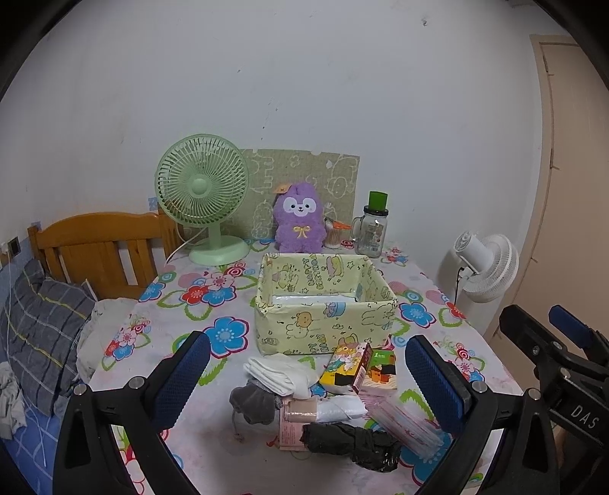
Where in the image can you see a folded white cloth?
(282, 375)

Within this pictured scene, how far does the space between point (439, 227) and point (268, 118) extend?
0.729 metres

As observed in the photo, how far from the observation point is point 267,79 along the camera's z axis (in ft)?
1.695

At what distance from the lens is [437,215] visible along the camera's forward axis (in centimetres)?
78.9

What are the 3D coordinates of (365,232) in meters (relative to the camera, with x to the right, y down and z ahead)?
(0.166, -0.097, 0.647)

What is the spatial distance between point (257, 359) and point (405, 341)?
0.257m

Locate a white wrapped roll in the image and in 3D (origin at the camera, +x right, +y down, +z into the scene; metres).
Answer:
(341, 407), at (0.040, 0.165, 0.236)

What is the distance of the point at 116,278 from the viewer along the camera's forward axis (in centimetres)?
69.9

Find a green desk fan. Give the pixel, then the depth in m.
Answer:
(204,198), 0.450 m

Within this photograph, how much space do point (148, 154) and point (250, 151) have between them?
34.4 centimetres

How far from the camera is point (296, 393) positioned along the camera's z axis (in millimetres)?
226

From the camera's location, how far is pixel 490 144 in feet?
2.169

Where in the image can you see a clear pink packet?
(404, 423)

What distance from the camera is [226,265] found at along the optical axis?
57.2 cm

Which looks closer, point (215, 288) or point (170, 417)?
point (170, 417)

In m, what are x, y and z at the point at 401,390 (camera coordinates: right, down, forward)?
(0.133, 0.176, 0.278)

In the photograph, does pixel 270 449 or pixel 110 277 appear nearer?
pixel 270 449

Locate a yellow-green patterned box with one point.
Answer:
[327,301]

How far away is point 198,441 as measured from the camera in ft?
0.630

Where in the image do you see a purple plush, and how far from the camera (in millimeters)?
[300,224], 617 millimeters

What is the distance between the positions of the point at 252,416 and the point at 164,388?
0.649 feet

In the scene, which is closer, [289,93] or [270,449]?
[270,449]

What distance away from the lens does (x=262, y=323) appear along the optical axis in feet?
0.955
